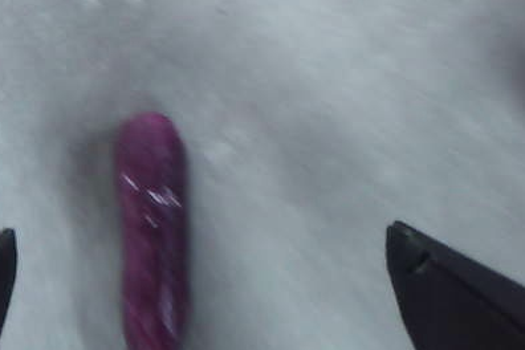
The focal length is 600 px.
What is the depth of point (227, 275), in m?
0.327
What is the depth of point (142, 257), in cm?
30.2
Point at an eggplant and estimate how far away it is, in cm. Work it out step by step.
Location: (147, 151)
Edge pixels: (122, 277), (186, 275)
Size in the image = √((186 − 122)² + (277 − 275)²) = 64 px
True size ≈ 3.3 cm
Distance = focal length × true size ÷ size in the image = 600 × 3.3 ÷ 64 = 30.9 cm
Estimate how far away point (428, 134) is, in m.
0.336
